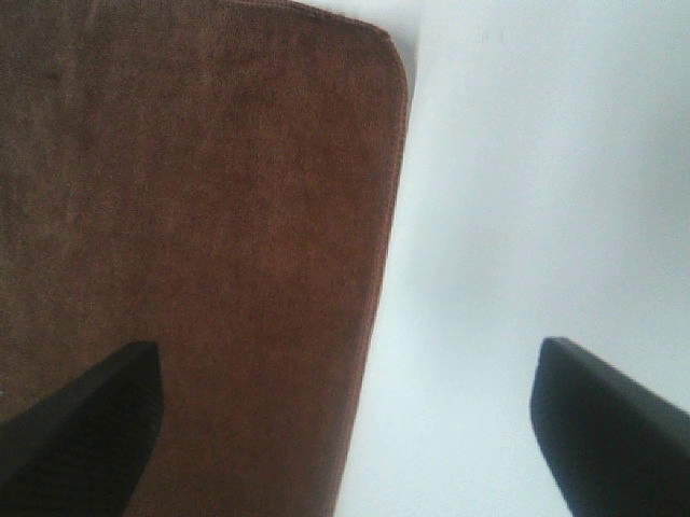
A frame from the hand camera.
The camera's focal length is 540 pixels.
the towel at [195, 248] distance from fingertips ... 169 mm
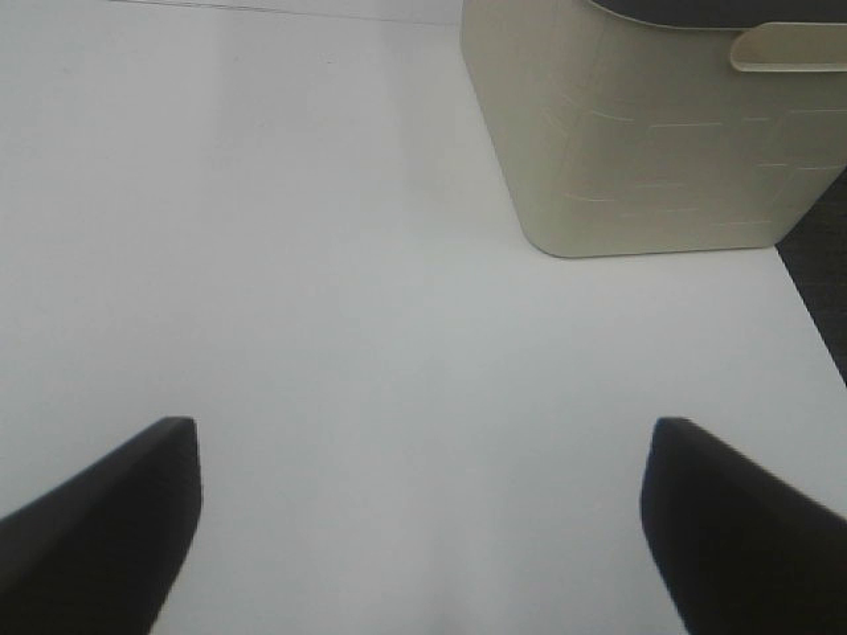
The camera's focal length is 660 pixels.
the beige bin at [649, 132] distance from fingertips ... 322 mm
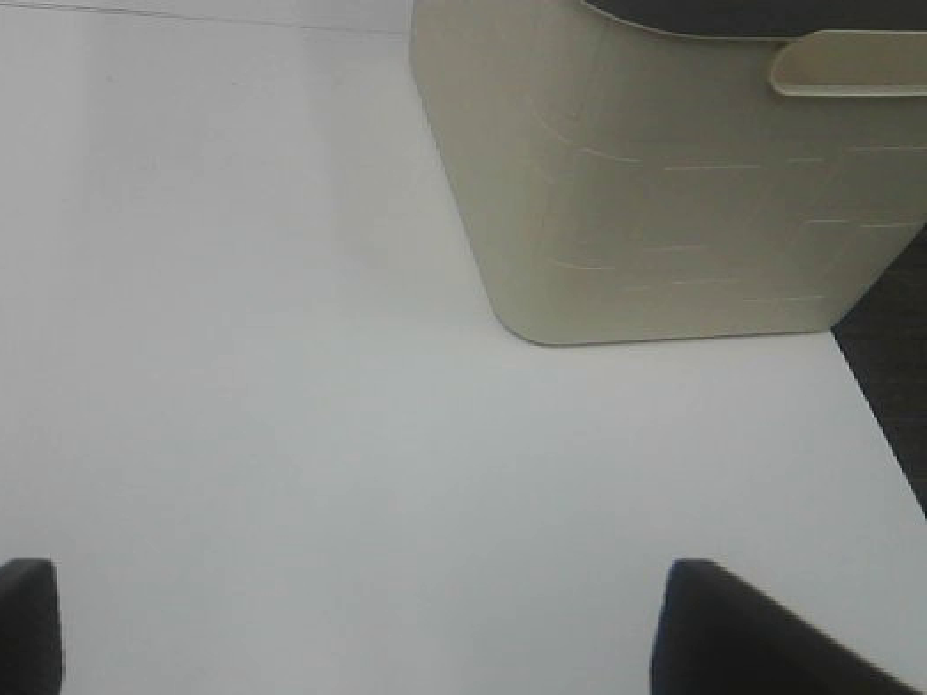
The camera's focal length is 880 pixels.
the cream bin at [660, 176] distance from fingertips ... 320 mm
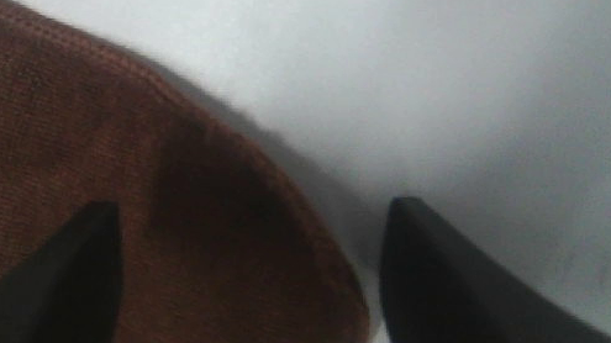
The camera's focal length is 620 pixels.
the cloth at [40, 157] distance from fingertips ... 60 mm
